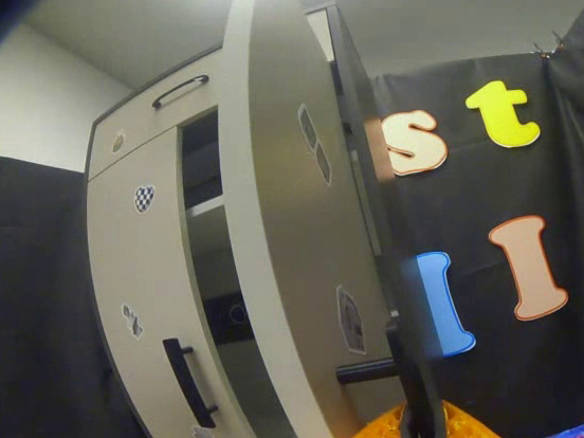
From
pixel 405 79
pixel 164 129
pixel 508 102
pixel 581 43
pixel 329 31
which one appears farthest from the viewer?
pixel 405 79

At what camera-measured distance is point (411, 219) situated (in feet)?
2.757

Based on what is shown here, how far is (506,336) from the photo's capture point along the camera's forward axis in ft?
2.285

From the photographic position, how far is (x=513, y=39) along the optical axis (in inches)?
36.10

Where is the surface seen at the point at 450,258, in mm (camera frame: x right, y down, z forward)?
(400, 113, 787)

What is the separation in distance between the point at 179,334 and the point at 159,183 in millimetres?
242

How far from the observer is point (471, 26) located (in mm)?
978

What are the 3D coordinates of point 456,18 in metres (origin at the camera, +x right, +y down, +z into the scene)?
(0.515, -0.920, 1.002)

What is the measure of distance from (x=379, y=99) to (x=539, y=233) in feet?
2.181

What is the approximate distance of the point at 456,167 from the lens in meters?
0.845

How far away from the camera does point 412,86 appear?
96.8 cm

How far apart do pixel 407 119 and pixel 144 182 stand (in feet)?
2.457

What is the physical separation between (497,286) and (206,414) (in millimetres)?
758

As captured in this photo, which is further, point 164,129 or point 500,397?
point 500,397

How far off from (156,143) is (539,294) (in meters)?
0.963

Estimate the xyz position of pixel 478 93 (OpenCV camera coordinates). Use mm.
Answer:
(537, -474, 887)

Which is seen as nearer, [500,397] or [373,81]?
[500,397]

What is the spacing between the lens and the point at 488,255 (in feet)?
2.498

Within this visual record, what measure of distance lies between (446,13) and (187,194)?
1.228 metres

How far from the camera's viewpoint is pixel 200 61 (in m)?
0.527

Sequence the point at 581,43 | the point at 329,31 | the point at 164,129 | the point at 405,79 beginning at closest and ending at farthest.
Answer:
the point at 329,31, the point at 164,129, the point at 581,43, the point at 405,79

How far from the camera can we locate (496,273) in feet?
2.439
